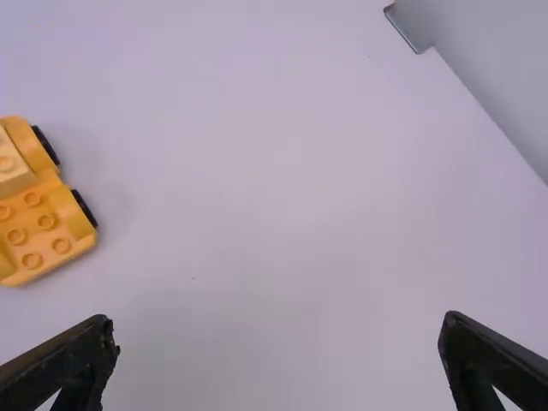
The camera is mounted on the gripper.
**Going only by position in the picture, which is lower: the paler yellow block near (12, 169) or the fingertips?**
The fingertips.

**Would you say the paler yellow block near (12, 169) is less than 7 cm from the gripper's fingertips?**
No.

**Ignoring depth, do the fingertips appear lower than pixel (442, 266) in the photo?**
Yes.

